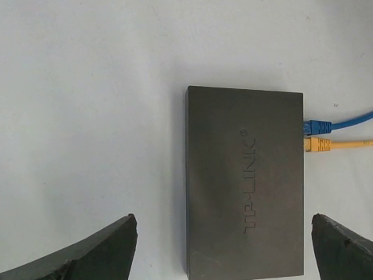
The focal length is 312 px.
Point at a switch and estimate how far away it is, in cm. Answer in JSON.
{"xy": [232, 151], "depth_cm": 25.4}
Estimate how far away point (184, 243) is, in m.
0.270
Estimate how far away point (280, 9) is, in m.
0.287
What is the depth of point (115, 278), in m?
0.121
